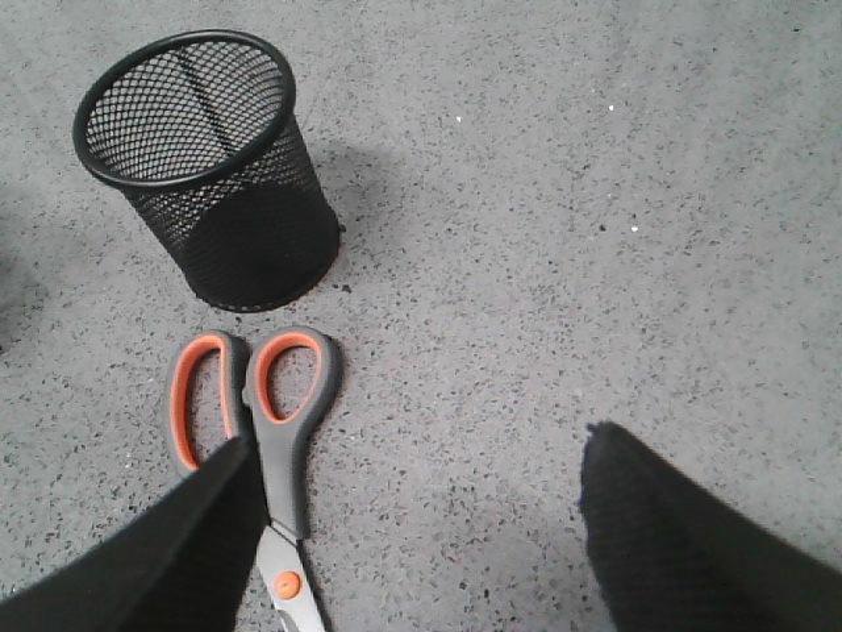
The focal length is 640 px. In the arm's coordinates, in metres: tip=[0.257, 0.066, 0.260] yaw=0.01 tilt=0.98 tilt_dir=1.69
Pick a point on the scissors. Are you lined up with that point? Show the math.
Scissors: at (250, 415)
Spot straight below the gripper: (492, 616)
Offset right in the picture ~ -0.098 m
Offset up in the picture ~ 0.082 m
Picture right, in the arm's axes = (cos(yaw), sin(yaw)) = (cos(0.01), sin(0.01)) = (1.000, 0.010)
Picture up, in the arm's axes = (-sin(yaw), cos(yaw)) = (-0.010, 1.000)
Move = offset right * picture right + offset up * picture up = -0.098 * (1.000, 0.010) + 0.082 * (-0.010, 1.000) = (-0.099, 0.081) m
Target = tip + move = (0.257, 0.066) + (-0.099, 0.081) = (0.158, 0.147) m
Distance to move = sqrt((-0.099)**2 + 0.081**2) = 0.128 m
Lined up (within 0.02 m)? 0.128 >= 0.02, so no
